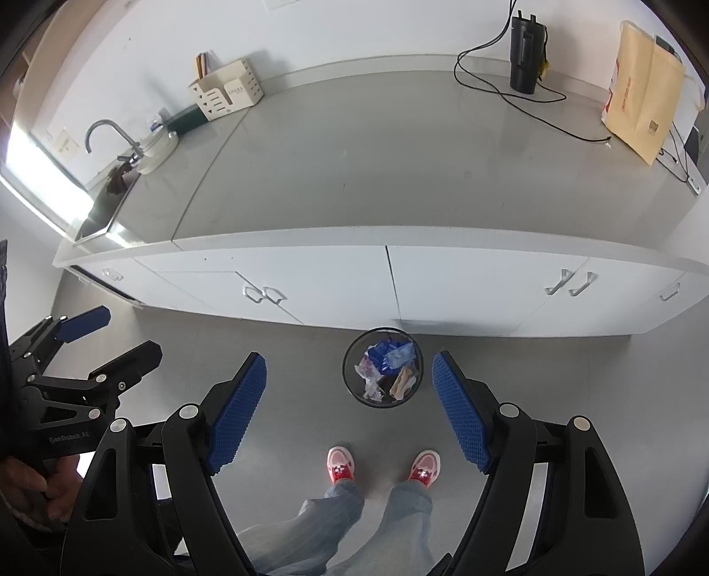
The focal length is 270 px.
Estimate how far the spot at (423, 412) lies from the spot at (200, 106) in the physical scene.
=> 125.9 centimeters
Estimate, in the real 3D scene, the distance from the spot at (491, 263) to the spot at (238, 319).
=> 110.8 centimeters
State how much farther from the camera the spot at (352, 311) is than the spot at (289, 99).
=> 21.3 centimeters
